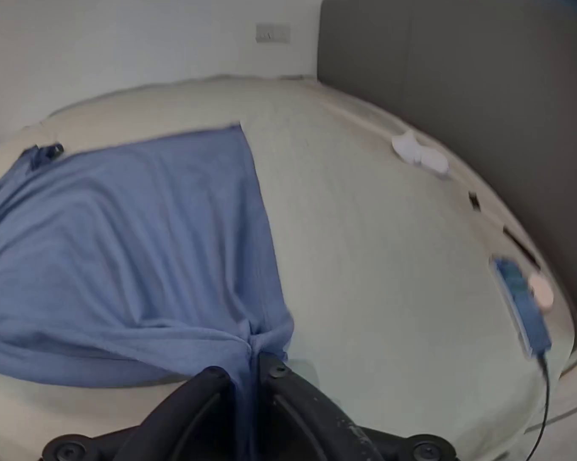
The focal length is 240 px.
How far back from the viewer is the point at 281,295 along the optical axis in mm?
197

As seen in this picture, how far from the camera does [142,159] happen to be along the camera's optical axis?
0.34m

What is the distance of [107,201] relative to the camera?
0.25m

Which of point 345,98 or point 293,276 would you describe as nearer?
point 293,276

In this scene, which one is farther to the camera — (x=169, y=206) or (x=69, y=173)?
(x=69, y=173)

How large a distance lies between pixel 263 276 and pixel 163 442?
169mm

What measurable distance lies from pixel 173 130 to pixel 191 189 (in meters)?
0.28

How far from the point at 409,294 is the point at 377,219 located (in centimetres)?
10.9

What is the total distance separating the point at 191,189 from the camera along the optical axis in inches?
11.16

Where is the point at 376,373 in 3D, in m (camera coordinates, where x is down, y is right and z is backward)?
(0.107, 0.072, -0.157)

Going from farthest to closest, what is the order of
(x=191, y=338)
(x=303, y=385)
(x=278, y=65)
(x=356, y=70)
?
(x=278, y=65) > (x=356, y=70) > (x=191, y=338) > (x=303, y=385)

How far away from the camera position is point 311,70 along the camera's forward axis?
3.909 ft

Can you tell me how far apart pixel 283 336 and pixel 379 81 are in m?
0.86

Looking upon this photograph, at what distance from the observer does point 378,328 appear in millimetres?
186

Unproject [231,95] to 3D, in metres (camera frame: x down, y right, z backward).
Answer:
(-0.474, -0.181, -0.739)

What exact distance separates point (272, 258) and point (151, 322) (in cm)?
12.2

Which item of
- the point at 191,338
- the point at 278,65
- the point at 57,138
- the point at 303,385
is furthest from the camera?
the point at 278,65

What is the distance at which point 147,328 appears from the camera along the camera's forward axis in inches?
5.66

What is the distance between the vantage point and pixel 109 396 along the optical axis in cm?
10.8

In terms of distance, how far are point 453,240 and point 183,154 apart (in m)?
0.43

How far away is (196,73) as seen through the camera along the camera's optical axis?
40.97 inches

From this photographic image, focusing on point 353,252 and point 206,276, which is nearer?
point 206,276

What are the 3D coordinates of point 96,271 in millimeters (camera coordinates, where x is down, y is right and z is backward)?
(36, -180, -175)
